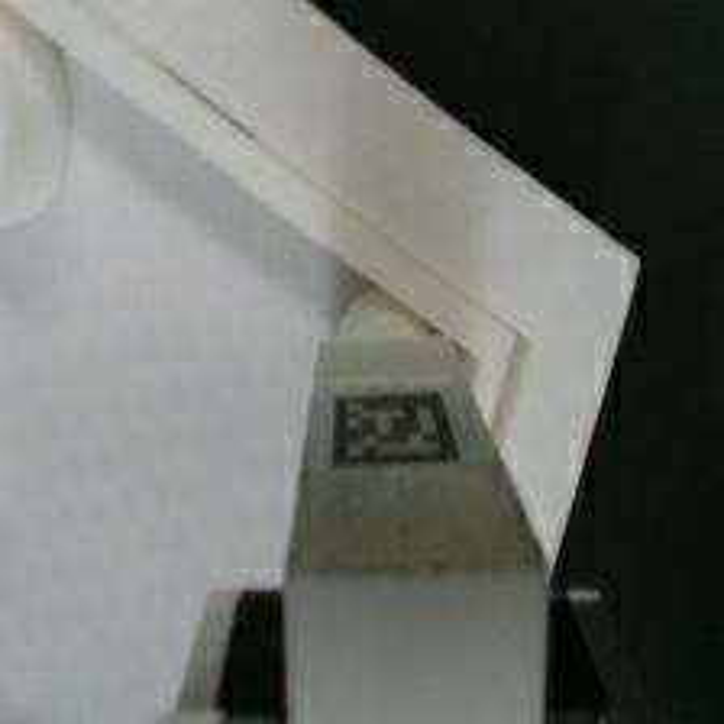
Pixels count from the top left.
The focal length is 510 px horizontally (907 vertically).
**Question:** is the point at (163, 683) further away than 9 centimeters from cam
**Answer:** Yes.

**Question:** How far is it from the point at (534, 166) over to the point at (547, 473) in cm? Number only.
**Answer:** 5.0

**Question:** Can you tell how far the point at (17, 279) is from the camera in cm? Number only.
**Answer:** 15.2

